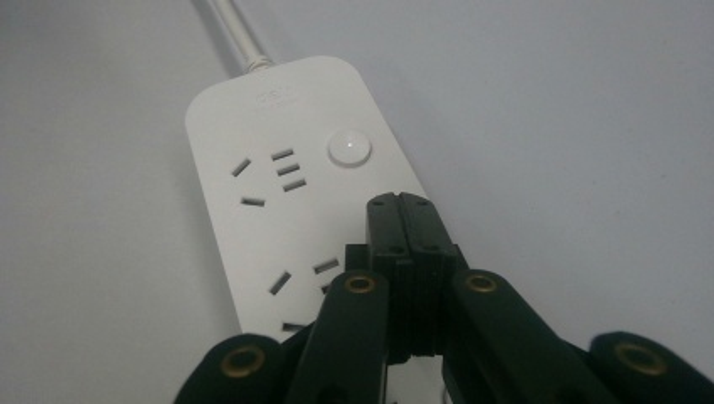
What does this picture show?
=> A black gripper is held over a white power strip with a cable, lying on a plain pale surface.
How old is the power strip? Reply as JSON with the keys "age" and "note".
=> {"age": null, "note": "I can't tell the power strip's age from a photo."}
How far should the jaws open to grab the round switch button near (349, 148) in centimeters?
=> 1.5 centimeters
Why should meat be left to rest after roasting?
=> Resting helps the meat hold on to its juices when it's cut.
